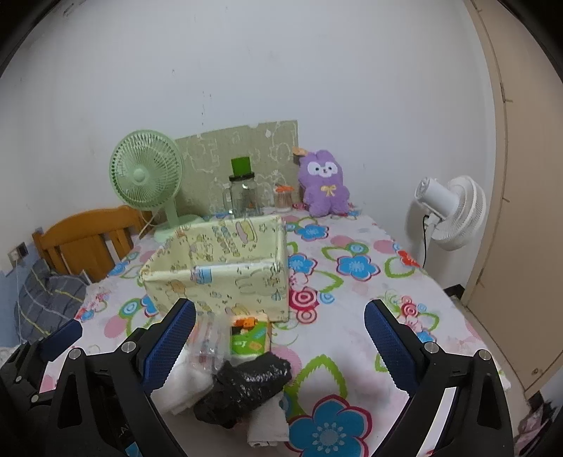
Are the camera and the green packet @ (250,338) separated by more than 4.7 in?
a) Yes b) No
a) Yes

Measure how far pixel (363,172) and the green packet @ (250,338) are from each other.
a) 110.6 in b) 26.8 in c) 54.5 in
b) 26.8 in

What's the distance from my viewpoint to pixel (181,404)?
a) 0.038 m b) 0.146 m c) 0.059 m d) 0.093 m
b) 0.146 m

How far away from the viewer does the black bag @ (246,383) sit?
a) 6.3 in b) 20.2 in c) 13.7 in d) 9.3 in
a) 6.3 in

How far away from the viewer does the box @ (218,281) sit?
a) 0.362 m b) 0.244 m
b) 0.244 m

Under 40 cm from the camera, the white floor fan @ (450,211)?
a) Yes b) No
b) No

